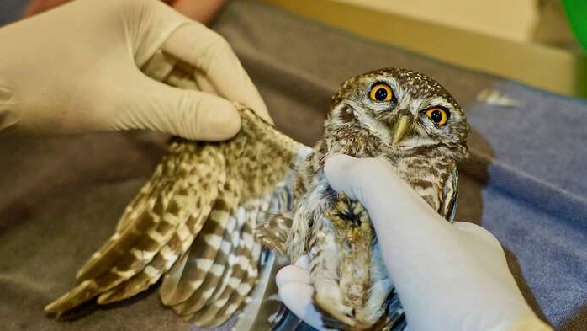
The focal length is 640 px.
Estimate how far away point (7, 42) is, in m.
0.28
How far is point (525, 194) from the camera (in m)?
0.32
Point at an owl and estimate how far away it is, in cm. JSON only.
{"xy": [284, 222], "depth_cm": 28.8}
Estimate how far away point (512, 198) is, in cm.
33.0
